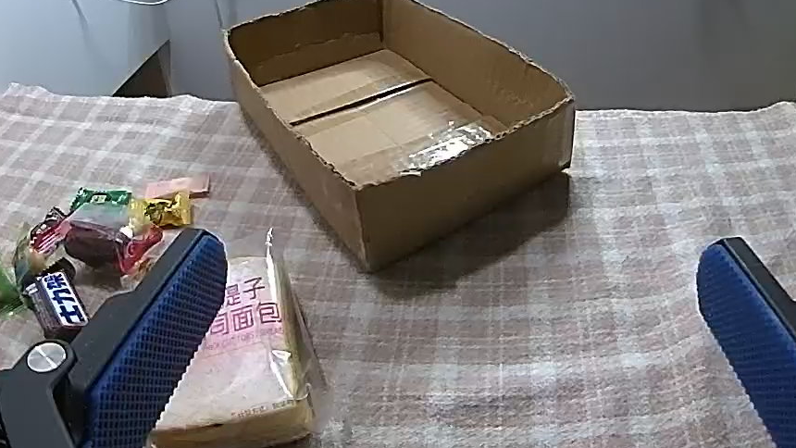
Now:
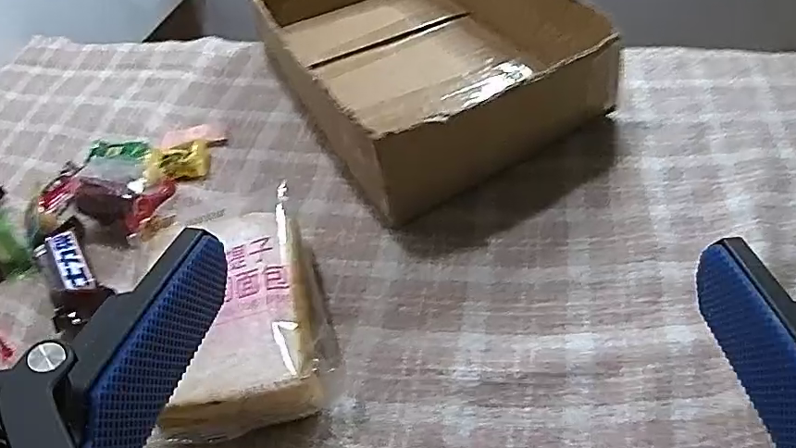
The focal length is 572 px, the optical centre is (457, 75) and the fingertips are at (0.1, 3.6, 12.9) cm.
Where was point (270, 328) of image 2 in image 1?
[265, 357]
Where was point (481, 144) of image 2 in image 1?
[449, 197]
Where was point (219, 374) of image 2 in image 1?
[219, 400]
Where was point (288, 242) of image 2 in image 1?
[277, 282]
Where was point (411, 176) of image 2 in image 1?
[386, 225]
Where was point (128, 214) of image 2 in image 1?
[119, 257]
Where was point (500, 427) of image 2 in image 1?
[475, 444]
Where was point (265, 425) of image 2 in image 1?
[261, 447]
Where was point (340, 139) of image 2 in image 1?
[319, 191]
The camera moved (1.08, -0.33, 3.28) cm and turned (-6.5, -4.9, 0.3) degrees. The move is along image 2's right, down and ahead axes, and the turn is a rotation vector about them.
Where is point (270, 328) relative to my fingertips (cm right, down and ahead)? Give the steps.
In image 1: (265, 357)
Lens distortion: too large to triangulate
Depth ≈ 20.2 cm
Right of the camera ≈ -7.4 cm
Down from the camera ≈ 10.0 cm
Offset = (right, down, depth) − fingertips = (-7.4, 10.0, 20.2) − (0.1, 3.6, 12.9) = (-7.5, 6.4, 7.3) cm
Would the fingertips close on that exact spot? no
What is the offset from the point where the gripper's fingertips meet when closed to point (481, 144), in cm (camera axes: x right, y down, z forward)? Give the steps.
In image 1: (449, 197)
Lens distortion: small
Without the rotation = (449, 197) rotated by (6.5, 4.9, -0.3) degrees = (498, 131)
Parallax in x = 498 − 481 = 17 px
Pixels from centre = 498 − 457 = 41 px
Depth = (focal length × move right − pixels from centre × move ahead) ÷ parallax = (572 × 1.08 − 41 × 3.28) ÷ 17 = (617.76 − 134.48) ÷ 17 = 483.28 ÷ 17 = 28.4 cm
Right of the camera = (x − centre x) × depth ÷ focal length = (481 − 457) × 28.4 ÷ 572 = 1.2 cm
Down from the camera = (y − centre y) × depth ÷ focal length = (144 − 75) × 28.4 ÷ 572 = 3.4 cm
Offset = (right, down, depth) − fingertips = (1.2, 3.4, 28.4) − (0.1, 3.6, 12.9) = (1.1, -0.2, 15.5) cm
Would the fingertips close on that exact spot? no
